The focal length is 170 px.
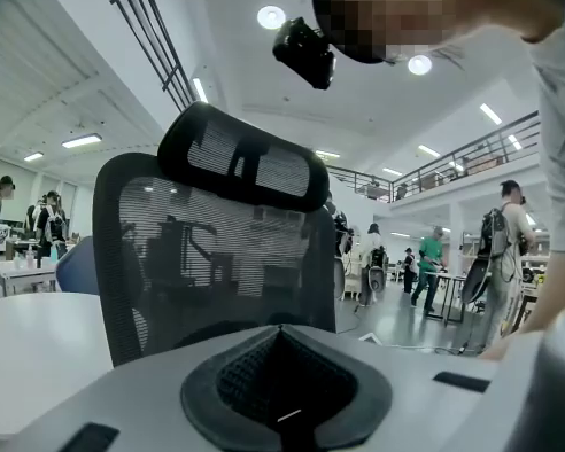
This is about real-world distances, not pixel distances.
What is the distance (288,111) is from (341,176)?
295.5cm

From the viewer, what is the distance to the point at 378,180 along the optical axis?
5.420m

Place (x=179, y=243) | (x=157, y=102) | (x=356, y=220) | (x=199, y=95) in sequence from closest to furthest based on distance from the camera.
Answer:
(x=179, y=243) → (x=157, y=102) → (x=356, y=220) → (x=199, y=95)

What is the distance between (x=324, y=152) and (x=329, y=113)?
2304 millimetres

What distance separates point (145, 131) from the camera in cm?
217.0

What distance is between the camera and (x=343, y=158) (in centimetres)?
773.8

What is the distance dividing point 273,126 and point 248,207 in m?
7.338

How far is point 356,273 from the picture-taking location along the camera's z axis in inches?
114.21

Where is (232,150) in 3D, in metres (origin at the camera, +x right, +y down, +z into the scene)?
(-0.085, -0.131, 0.282)

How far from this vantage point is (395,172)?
752.4 centimetres

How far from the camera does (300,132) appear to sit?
6.574 m

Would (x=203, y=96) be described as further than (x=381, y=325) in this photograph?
Yes

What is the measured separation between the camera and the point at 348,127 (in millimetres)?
5771

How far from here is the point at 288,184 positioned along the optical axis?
1.128ft

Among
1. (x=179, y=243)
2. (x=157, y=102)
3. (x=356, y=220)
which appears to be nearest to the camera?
(x=179, y=243)

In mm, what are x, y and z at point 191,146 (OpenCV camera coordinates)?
(-133, -120, 228)

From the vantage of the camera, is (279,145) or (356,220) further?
(356,220)

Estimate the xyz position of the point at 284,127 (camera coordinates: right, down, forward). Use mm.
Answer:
(76, -3914, 6462)

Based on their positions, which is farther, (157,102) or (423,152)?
(423,152)

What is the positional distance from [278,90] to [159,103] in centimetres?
431.6

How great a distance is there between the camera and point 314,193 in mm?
362

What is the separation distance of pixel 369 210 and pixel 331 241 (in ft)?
12.438

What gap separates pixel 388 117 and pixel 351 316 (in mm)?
6014
